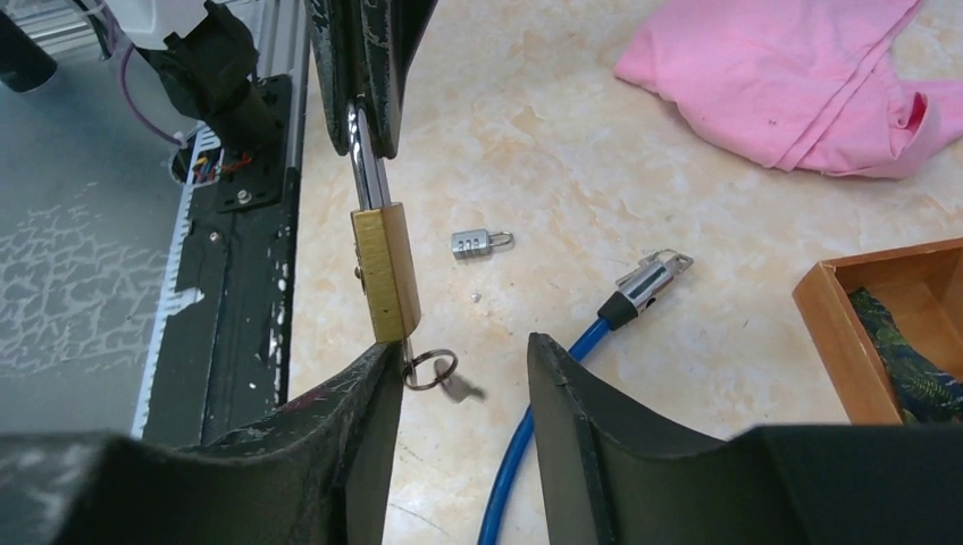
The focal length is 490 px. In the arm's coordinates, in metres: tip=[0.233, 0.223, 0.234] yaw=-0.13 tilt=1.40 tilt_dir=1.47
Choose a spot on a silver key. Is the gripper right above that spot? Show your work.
Silver key: at (459, 388)
Going straight down, the gripper lands at: (521, 467)
Gap right in the picture: about -0.046 m
Gap up in the picture: about 0.059 m
Picture right, in the arm's axes = (cos(yaw), sin(yaw)) = (cos(-0.13), sin(-0.13)) = (0.992, -0.130)
Picture up, in the arm's axes = (-sin(yaw), cos(yaw)) = (0.130, 0.992)
Move = gap right * picture right + gap up * picture up = -0.046 * (0.992, -0.130) + 0.059 * (0.130, 0.992) = (-0.038, 0.065) m
Goal = tip + move = (0.233, 0.223) + (-0.038, 0.065) = (0.195, 0.288) m
Distance to move = sqrt((-0.038)^2 + 0.065^2) = 0.075 m
Lined up (within 0.02 m)? 0.075 >= 0.02, so no
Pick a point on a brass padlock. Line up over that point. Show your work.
Brass padlock: at (386, 263)
Going straight down, the gripper lands at: (521, 467)
Gap right in the picture: about -0.012 m
Gap up in the picture: about 0.002 m
Picture right, in the arm's axes = (cos(yaw), sin(yaw)) = (cos(-0.13), sin(-0.13)) = (0.992, -0.130)
Picture up, in the arm's axes = (-sin(yaw), cos(yaw)) = (0.130, 0.992)
Move = gap right * picture right + gap up * picture up = -0.012 * (0.992, -0.130) + 0.002 * (0.130, 0.992) = (-0.012, 0.004) m
Goal = tip + move = (0.233, 0.223) + (-0.012, 0.004) = (0.221, 0.227) m
Distance to move = sqrt((-0.012)^2 + 0.004^2) = 0.013 m
Lined up to begin with (within 0.02 m)? 0.013 < 0.02, so yes
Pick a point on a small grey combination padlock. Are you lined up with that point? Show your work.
Small grey combination padlock: at (472, 243)
Going straight down, the gripper lands at: (521, 467)
Gap right in the picture: about -0.035 m
Gap up in the picture: about 0.181 m
Picture right, in the arm's axes = (cos(yaw), sin(yaw)) = (cos(-0.13), sin(-0.13)) = (0.992, -0.130)
Picture up, in the arm's axes = (-sin(yaw), cos(yaw)) = (0.130, 0.992)
Move = gap right * picture right + gap up * picture up = -0.035 * (0.992, -0.130) + 0.181 * (0.130, 0.992) = (-0.011, 0.184) m
Goal = tip + move = (0.233, 0.223) + (-0.011, 0.184) = (0.222, 0.407) m
Distance to move = sqrt((-0.011)^2 + 0.184^2) = 0.184 m
Lined up (within 0.02 m)? 0.184 >= 0.02, so no
